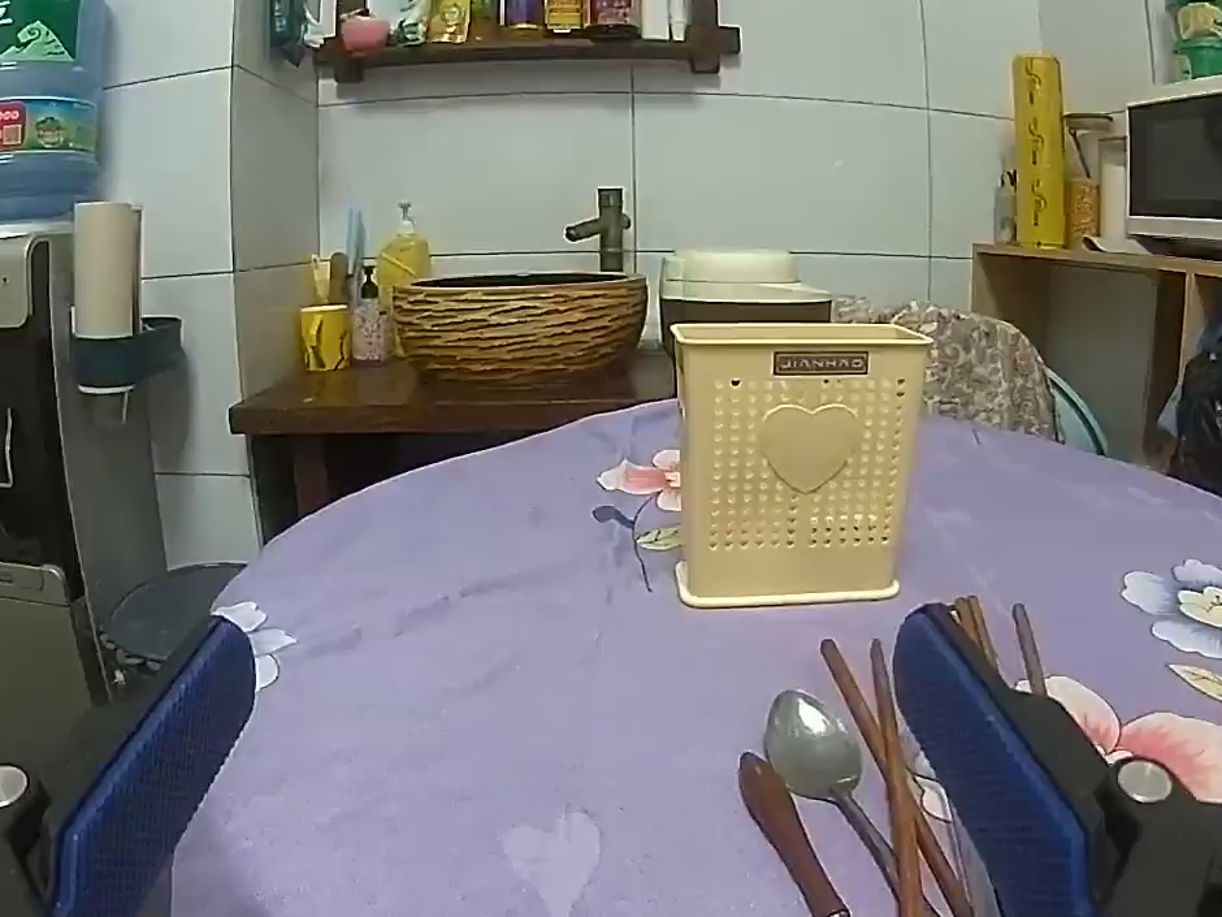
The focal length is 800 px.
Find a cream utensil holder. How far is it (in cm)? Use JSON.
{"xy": [800, 420], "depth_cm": 41.3}
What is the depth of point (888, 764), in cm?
28.4
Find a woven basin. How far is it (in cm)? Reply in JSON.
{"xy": [554, 320], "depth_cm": 104.2}
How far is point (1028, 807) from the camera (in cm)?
6.6
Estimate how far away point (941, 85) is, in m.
1.388
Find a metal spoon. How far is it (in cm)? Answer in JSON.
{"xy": [806, 743], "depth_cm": 28.4}
